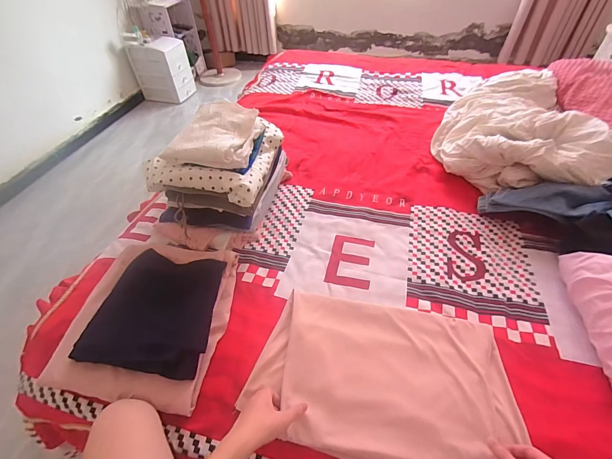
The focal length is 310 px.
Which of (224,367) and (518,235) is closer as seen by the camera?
(224,367)

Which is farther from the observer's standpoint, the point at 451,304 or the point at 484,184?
the point at 484,184

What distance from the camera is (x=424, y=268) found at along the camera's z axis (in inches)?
30.69

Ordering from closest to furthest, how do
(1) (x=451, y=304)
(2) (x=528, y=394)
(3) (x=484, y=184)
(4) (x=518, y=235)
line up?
(2) (x=528, y=394) < (1) (x=451, y=304) < (4) (x=518, y=235) < (3) (x=484, y=184)

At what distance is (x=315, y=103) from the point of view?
135.9 cm

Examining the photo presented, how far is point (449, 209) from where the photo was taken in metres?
0.914

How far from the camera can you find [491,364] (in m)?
0.606

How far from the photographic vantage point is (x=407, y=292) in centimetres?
73.3

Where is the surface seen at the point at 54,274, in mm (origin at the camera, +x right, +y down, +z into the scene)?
(-1219, 219, 1517)

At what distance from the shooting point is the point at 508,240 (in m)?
0.846

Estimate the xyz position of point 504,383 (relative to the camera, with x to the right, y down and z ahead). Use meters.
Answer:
(0.370, 0.287, 0.584)

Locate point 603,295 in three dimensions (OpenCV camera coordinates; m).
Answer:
(0.578, 0.127, 0.607)

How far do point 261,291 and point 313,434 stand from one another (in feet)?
1.004

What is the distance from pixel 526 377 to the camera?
1.928 ft

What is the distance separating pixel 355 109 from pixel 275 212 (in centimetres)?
68.3

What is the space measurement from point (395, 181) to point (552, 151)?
416 millimetres

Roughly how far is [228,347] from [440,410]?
412 mm

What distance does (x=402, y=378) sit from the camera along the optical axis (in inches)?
23.08

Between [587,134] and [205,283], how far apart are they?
1107 millimetres

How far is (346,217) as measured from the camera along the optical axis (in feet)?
2.979

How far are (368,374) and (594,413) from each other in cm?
38.1

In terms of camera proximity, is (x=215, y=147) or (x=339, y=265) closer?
(x=215, y=147)

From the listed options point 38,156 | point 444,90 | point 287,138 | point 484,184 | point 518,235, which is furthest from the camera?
point 38,156
